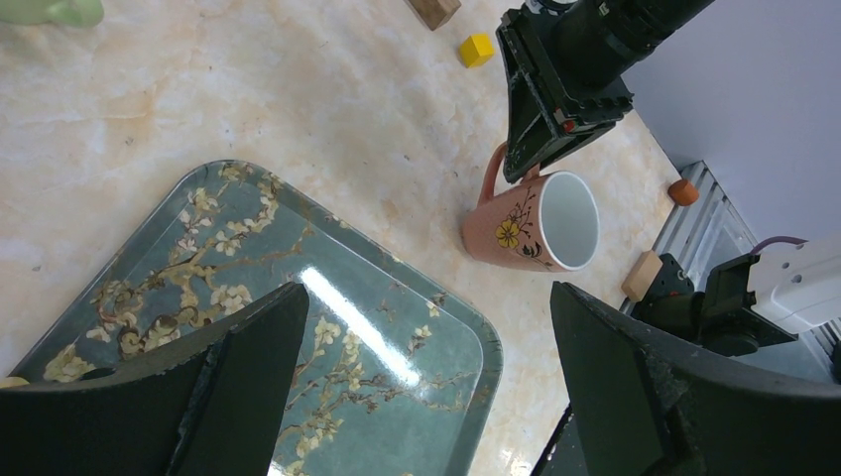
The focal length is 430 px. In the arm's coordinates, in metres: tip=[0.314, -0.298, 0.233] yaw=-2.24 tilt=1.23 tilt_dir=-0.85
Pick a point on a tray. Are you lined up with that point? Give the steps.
Tray: pixel (395, 382)
Going straight down, the gripper lands at: (299, 338)
Gap right in the image ≈ 0.082 m
Gap up in the image ≈ -0.032 m
Image right, in the arm's axes = (cos(yaw), sin(yaw)) = (cos(-2.24), sin(-2.24)) = (-0.620, -0.784)
Image up, in the arm's axes = (-sin(yaw), cos(yaw)) = (0.784, -0.620)
Move = gap right * image right + gap up * image up = 0.082 * (-0.620, -0.784) + (-0.032) * (0.784, -0.620) = (-0.076, -0.044) m
Target = tip + move = (0.314, -0.298) + (-0.076, -0.044) = (0.238, -0.342) m
Length of the move = sqrt((-0.076)^2 + (-0.044)^2) = 0.088 m
Lined up (within 0.02 m)? 0.088 >= 0.02, so no
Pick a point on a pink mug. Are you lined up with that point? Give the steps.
Pink mug: pixel (530, 228)
Going straight down, the gripper lands at: (299, 338)
Gap right in the image ≈ 0.140 m
Gap up in the image ≈ 0.079 m
Image right, in the arm's axes = (cos(yaw), sin(yaw)) = (cos(-2.24), sin(-2.24)) = (-0.620, -0.784)
Image up, in the arm's axes = (-sin(yaw), cos(yaw)) = (0.784, -0.620)
Move = gap right * image right + gap up * image up = 0.140 * (-0.620, -0.784) + 0.079 * (0.784, -0.620) = (-0.025, -0.159) m
Target = tip + move = (0.314, -0.298) + (-0.025, -0.159) = (0.289, -0.457) m
Length of the move = sqrt((-0.025)^2 + (-0.159)^2) = 0.161 m
Lined up (within 0.02 m)? 0.161 >= 0.02, so no
